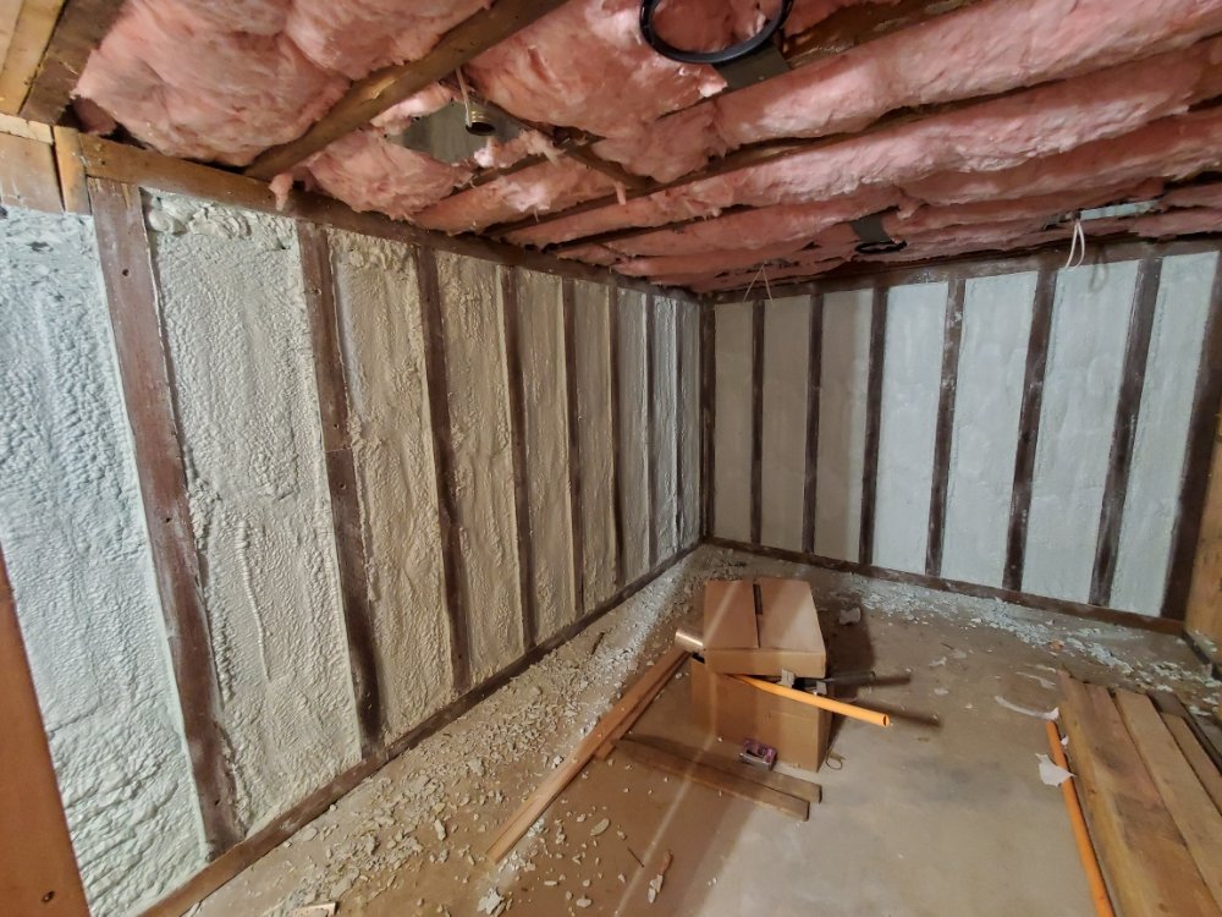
Input: Is the long wooden board at (583, 754) nearer to the point the photo was taken from than the spot at (84, 261)?
Output: no
Input: If I'm looking through this camera, how far away is the cardboard box at (759, 718), in metres?
Output: 1.88 m
Input: I'm wondering how far the cardboard box at (759, 718) is from the long wooden board at (583, 754). Answer in metres.
Output: 0.58 m
Input: Which is at a greater distance from the camera, the wood strip on floor at (715, 778) or the spot at (83, 494)?
Output: the wood strip on floor at (715, 778)
